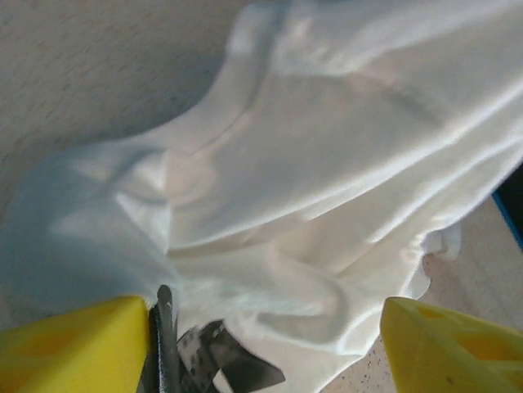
lateral correction for the cloth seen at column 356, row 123 ... Right.
forward gap from the gripper tips along the gripper's axis to the cloth ... 8.3 centimetres.
vertical aim offset for the cloth, gripper frame ... Up: 3.5 centimetres.
